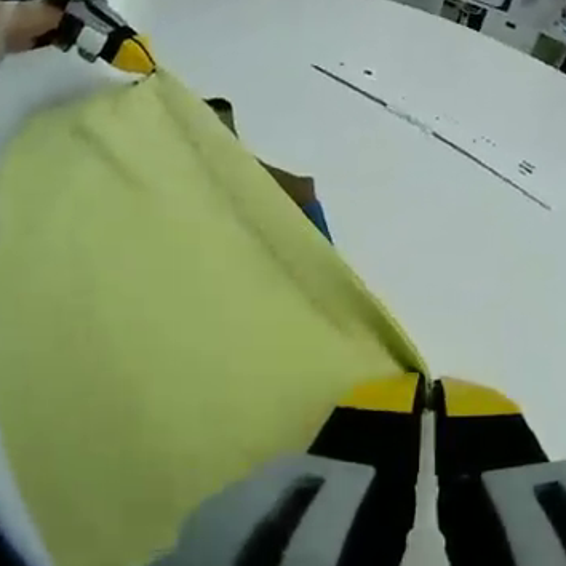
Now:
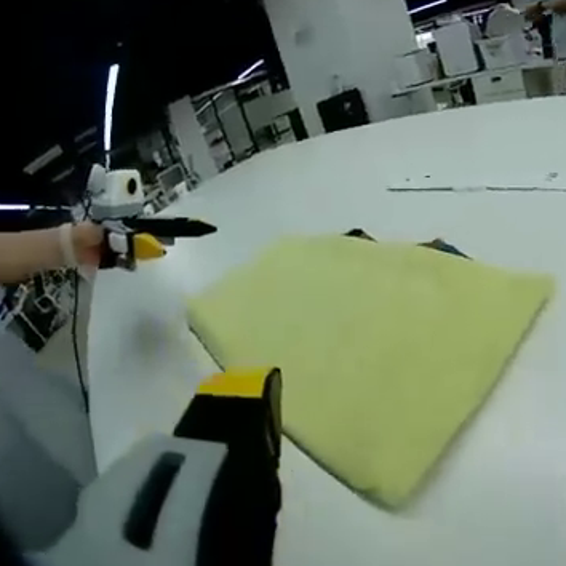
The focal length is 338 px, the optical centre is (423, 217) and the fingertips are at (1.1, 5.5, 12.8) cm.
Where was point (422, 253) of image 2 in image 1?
[268, 192]
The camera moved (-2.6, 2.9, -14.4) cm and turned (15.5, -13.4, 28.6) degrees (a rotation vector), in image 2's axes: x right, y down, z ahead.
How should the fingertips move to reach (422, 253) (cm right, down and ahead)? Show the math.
In image 1: (268, 192)
Lens distortion: significant, but it mostly cancels in the depth
Corrected for the turn = (268, 192) rotated by (-15.5, 13.4, -28.6) degrees = (378, 336)
Parallax in y = 336 - 253 = 83 px
Pixels from centre = 336 - 217 = 119 px
Depth = (focal length * move down - pixels from centre * move ahead) / parallax = (338 * 2.9 - 119 * (-14.4)) / 83 = (980.2 - (-1713.6)) / 83 = 2693.8 / 83 = 32.5 cm
Right of the camera = (x - centre x) * depth / focal length = (422 - 423) * 32.5 / 338 = -0.1 cm
Down from the camera = (y - centre y) * depth / focal length = (253 - 217) * 32.5 / 338 = 3.5 cm
Offset = (right, down, depth) - fingertips = (-0.1, 3.5, 32.5) - (1.1, 5.5, 12.8) = (-1.2, -2.0, 19.7) cm
Between the fingers? no
